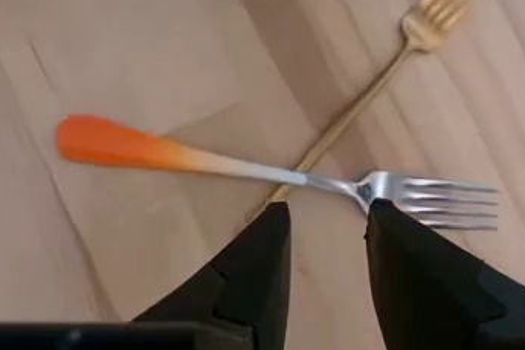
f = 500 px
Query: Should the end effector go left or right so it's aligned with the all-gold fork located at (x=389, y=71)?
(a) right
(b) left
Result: a
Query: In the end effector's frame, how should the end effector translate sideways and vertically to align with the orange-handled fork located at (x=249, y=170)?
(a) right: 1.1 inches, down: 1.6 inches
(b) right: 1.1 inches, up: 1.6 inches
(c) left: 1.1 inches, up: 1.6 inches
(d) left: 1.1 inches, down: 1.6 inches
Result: d
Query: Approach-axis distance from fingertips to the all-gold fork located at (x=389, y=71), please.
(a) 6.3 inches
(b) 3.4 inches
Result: a
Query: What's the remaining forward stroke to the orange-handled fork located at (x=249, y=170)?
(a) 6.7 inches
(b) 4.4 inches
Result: b
